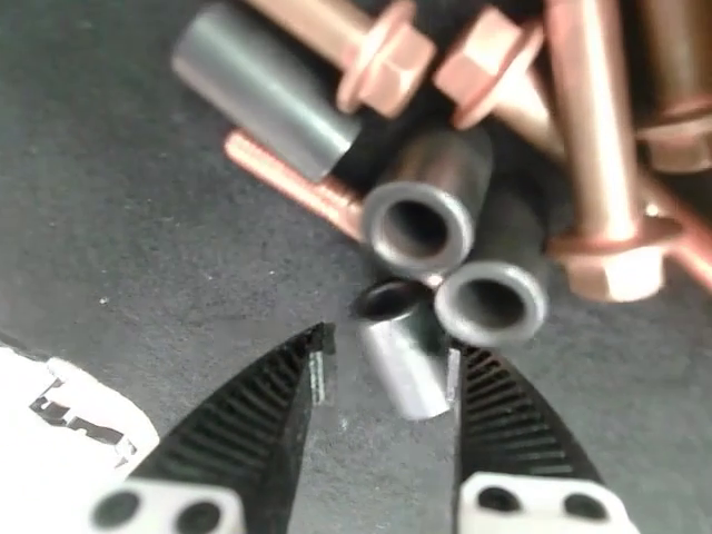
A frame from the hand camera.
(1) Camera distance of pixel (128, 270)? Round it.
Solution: about 17 centimetres
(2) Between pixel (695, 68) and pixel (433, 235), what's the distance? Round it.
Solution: about 6 centimetres
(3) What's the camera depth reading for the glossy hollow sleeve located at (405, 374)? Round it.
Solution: about 14 centimetres
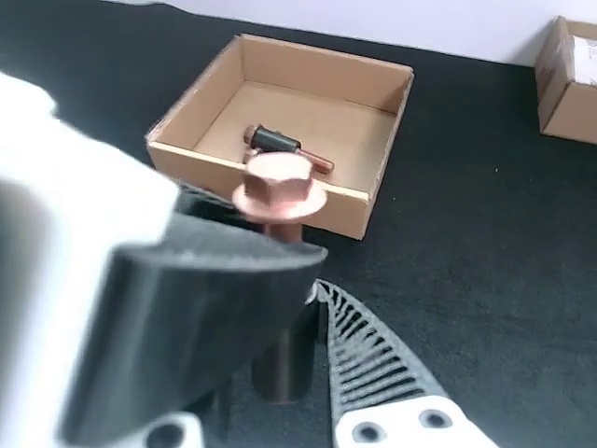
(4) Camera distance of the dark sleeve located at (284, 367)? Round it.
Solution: about 12 centimetres
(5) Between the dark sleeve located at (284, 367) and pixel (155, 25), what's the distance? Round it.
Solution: about 47 centimetres
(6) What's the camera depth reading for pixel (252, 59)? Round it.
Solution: about 39 centimetres
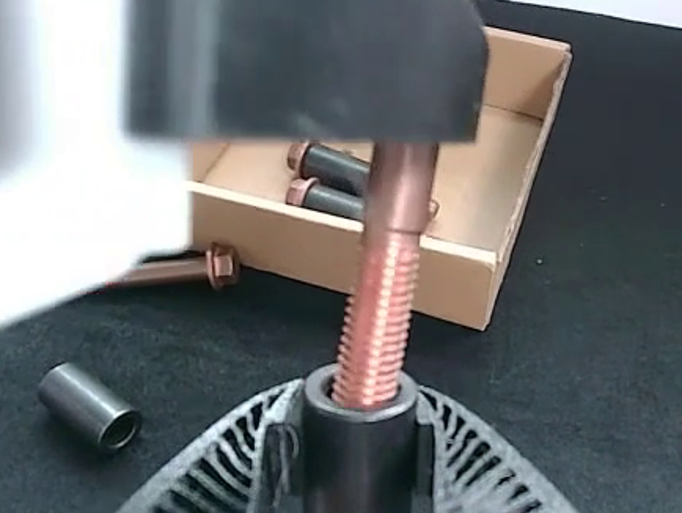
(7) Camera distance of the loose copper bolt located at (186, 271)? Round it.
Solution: about 30 centimetres
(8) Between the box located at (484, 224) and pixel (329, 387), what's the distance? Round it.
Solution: about 22 centimetres
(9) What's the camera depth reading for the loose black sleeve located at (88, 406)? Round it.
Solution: about 25 centimetres
